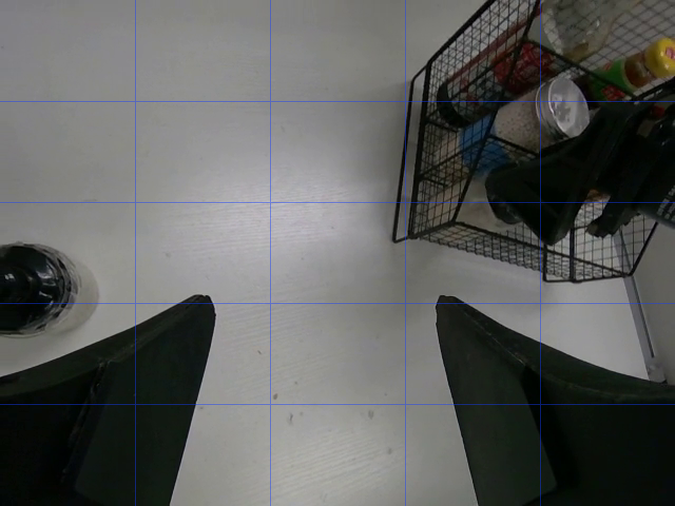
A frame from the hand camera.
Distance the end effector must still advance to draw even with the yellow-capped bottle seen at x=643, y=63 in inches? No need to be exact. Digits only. 11
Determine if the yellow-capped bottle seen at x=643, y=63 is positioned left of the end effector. nope
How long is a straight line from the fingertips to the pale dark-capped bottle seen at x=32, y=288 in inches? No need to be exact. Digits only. 8
